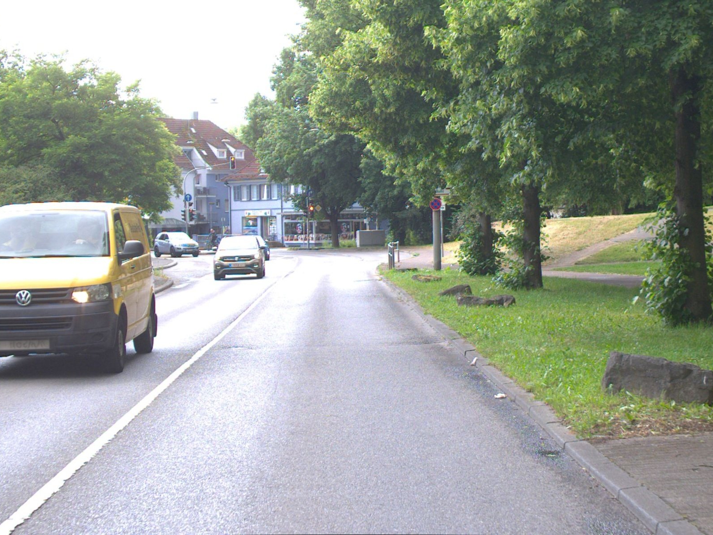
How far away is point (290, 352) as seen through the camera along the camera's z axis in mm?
19498

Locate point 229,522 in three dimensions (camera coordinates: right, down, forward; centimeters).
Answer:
(-68, 136, 822)

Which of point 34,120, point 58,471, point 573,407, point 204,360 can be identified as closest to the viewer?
point 58,471

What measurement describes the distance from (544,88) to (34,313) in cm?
614

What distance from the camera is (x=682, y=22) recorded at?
1607 cm

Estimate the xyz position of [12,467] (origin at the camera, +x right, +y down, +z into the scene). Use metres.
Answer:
(-2.31, 1.33, 10.25)

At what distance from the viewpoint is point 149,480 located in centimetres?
956

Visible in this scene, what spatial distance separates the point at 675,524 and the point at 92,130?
42753mm

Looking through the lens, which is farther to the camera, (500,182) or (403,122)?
(500,182)

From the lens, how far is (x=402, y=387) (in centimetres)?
1534

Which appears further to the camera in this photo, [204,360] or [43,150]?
[43,150]

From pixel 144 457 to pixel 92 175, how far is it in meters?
39.2

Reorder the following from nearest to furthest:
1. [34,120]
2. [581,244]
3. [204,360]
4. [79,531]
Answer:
[79,531] → [204,360] → [34,120] → [581,244]

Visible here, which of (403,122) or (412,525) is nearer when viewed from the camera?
(412,525)

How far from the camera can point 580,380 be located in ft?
45.9

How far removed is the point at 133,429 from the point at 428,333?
11.5m

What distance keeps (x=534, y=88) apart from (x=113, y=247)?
5467 millimetres

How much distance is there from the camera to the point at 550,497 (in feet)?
30.0

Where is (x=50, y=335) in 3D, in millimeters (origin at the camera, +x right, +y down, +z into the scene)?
(-3401, 746, 16966)

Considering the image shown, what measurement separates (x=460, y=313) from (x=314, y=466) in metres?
15.2

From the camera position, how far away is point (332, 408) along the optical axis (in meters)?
13.4

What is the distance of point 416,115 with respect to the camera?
99.7 feet

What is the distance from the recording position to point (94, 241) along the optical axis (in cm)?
1917
